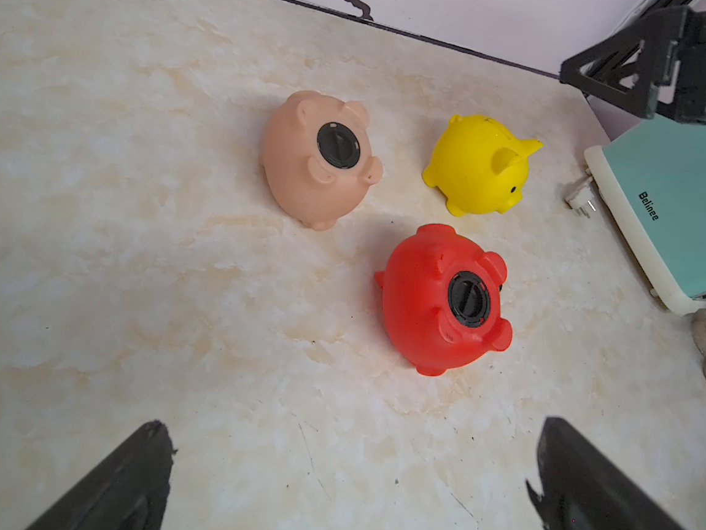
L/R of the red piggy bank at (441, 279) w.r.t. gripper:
right
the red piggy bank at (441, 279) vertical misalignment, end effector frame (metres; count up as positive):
-0.109
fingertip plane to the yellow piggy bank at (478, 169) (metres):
0.374
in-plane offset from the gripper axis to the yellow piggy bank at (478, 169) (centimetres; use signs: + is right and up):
[+14.6, -8.3]
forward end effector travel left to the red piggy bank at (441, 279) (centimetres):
21.2
